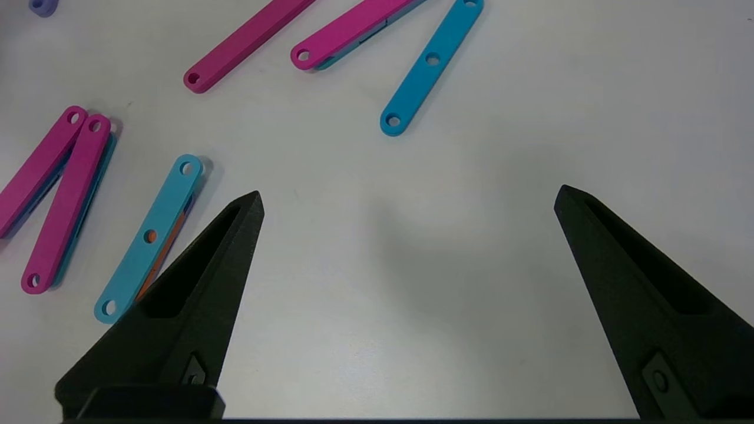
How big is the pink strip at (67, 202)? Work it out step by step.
Actual size: about 12.8 cm
Edges: (32, 293), (102, 116)
Size in the image = sqrt((102 - 32)^2 + (293 - 116)^2) = 190 px
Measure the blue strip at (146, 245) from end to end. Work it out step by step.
Actual size: about 11.8 cm
Edges: (103, 322), (196, 157)
Size in the image = sqrt((196 - 103)^2 + (322 - 157)^2) = 189 px
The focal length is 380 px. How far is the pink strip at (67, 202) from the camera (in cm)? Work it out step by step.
Distance from the camera = focal length * actual size / size in the image = 380 * 12.8 / 190 = 25.6 cm
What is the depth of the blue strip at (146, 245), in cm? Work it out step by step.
Distance from the camera = focal length * actual size / size in the image = 380 * 11.8 / 189 = 23.7 cm
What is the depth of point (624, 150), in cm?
23.5
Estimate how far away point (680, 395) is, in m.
0.07
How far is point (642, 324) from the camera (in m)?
0.08
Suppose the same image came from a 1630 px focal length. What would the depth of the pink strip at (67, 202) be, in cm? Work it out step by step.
Distance from the camera = focal length * actual size / size in the image = 1630 * 12.8 / 190 = 109.8 cm
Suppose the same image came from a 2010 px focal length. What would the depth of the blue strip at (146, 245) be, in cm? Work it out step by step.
Distance from the camera = focal length * actual size / size in the image = 2010 * 11.8 / 189 = 125.5 cm
